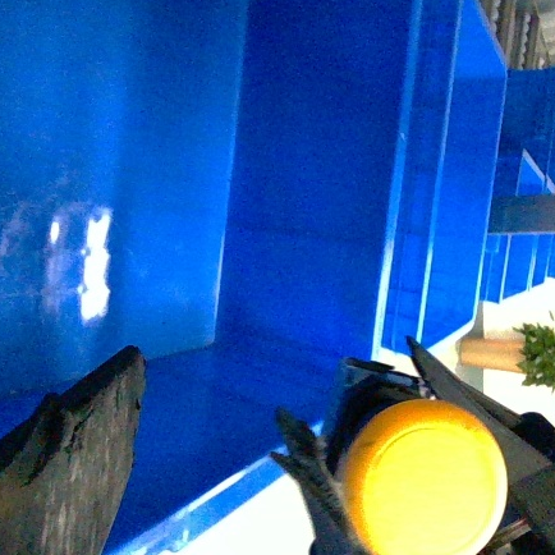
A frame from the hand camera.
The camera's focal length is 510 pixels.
Prompt: In the wrist camera image, what side-to-side and up-down translation aligns the tool tip with the yellow button at (425, 468)?
Response: Right by 2.2 cm / down by 3.9 cm

